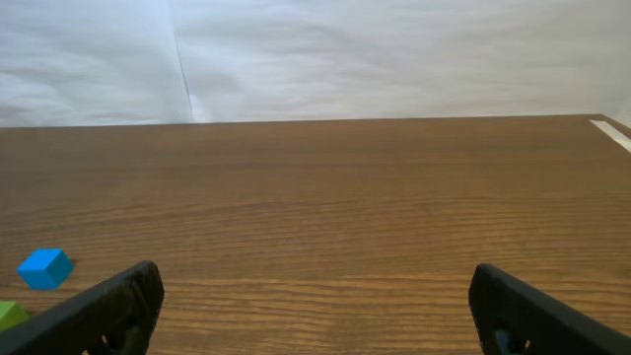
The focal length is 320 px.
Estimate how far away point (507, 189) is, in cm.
42.7
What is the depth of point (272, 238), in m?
0.36
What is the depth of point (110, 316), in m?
0.08
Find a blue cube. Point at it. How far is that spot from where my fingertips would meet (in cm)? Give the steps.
Where the fingertips would meet: pixel (314, 280), depth ≈ 9.9 cm
Blue cube: pixel (44, 266), depth ≈ 29.7 cm
Ahead = object depth − fingertip depth = 29.7 − 9.9 = 19.8 cm
Right of the fingertips ≈ -25.0 cm
Down from the fingertips ≈ 4.9 cm
Straight-line distance = √(ahead² + right² + down²) = √(19.8² + (-25.0)² + 4.9²) = 32.3 cm
